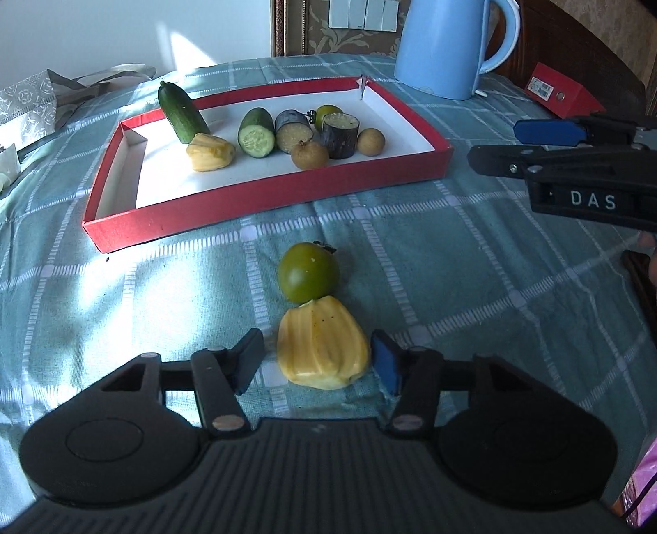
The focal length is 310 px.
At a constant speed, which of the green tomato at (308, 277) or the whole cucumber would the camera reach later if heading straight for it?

the whole cucumber

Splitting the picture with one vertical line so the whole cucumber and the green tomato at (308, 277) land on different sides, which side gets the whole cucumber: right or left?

left

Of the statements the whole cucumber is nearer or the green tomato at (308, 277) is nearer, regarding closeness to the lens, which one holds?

the green tomato is nearer

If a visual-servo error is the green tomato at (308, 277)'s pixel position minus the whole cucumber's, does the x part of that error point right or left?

right

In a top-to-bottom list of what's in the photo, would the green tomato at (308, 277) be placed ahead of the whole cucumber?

no

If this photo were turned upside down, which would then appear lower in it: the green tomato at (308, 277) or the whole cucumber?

the whole cucumber

